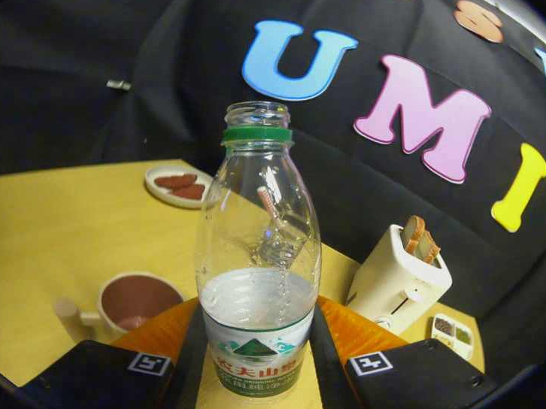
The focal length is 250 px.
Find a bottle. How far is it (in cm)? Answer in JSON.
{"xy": [259, 244], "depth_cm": 9.4}
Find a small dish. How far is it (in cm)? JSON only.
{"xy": [159, 171], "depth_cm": 66.1}
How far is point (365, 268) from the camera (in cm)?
42.0
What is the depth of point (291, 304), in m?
0.10
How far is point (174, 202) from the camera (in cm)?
53.9
